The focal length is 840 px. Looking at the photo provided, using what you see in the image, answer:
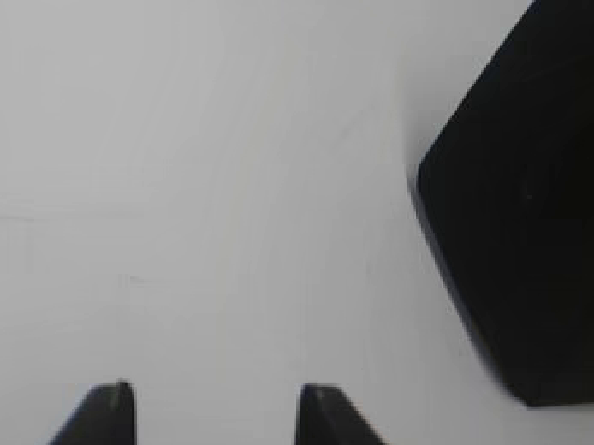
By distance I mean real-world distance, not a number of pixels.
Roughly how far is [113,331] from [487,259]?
0.644ft

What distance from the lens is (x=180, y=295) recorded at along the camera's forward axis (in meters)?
0.445

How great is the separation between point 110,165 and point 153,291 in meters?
0.101

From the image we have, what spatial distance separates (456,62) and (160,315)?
1.042 feet

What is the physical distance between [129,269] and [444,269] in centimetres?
17.7

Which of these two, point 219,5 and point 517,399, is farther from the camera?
point 219,5

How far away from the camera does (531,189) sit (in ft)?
1.352

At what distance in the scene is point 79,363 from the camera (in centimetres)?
40.5

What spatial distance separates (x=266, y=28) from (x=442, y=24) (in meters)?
0.138

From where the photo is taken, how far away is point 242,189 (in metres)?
0.508

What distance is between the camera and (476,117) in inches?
18.21

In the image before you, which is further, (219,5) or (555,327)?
(219,5)

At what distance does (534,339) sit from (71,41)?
1.208ft

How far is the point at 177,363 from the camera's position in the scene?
1.362 feet

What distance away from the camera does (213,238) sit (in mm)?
476

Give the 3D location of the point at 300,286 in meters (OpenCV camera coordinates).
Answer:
(0.002, 0.035, 0.463)

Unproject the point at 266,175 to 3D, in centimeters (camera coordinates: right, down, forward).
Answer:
(-1.9, -2.9, 51.9)

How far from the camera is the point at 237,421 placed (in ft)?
1.308

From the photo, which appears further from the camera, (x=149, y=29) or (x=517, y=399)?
(x=149, y=29)

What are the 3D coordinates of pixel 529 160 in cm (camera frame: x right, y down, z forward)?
(10.9, -3.0, 41.4)

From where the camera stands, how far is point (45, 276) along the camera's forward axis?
438mm
